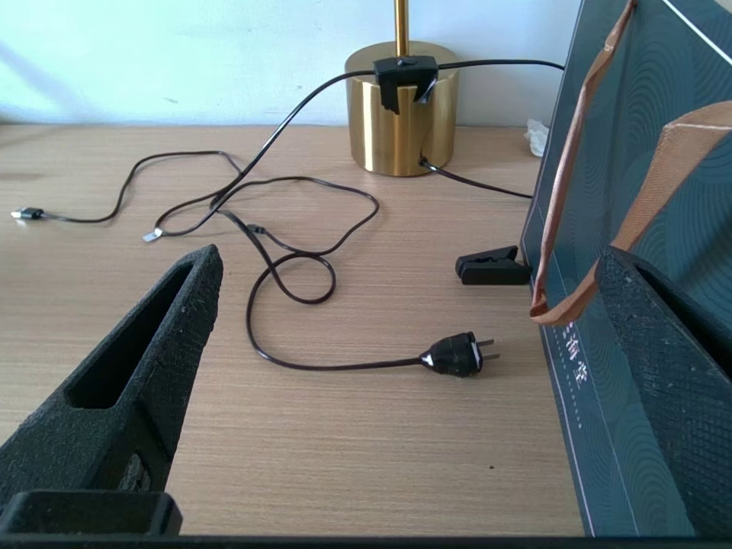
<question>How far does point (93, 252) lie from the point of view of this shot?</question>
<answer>approximately 479 mm</answer>
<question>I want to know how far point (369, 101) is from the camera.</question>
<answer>approximately 494 mm</answer>
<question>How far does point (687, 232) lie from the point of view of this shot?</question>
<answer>approximately 195 mm</answer>
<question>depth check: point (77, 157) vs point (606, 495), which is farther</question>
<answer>point (77, 157)</answer>
